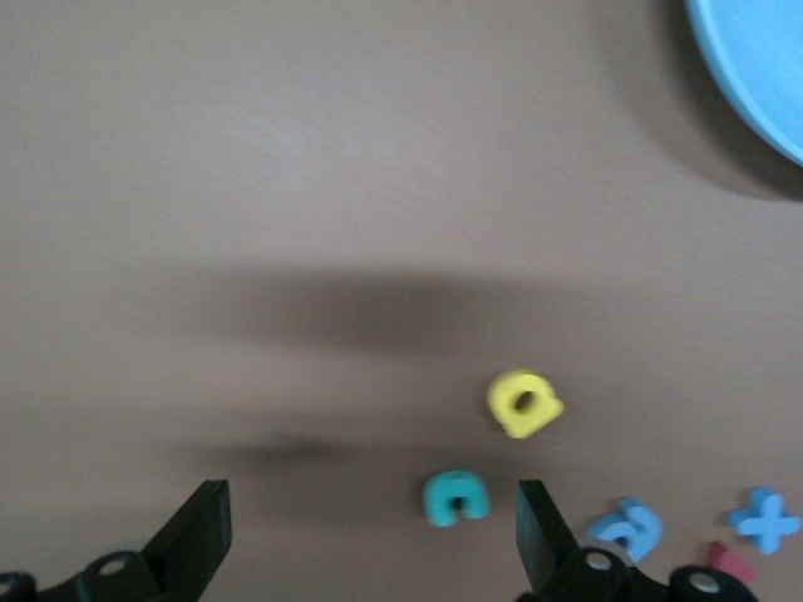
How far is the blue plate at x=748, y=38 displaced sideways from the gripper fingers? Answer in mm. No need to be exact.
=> 144 to the right
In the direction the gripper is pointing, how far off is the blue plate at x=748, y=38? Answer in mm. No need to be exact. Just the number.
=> 39
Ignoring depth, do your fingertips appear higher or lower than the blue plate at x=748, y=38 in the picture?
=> lower
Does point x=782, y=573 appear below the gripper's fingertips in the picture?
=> yes
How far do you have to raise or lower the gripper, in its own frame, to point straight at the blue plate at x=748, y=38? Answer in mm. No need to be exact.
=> 164 up
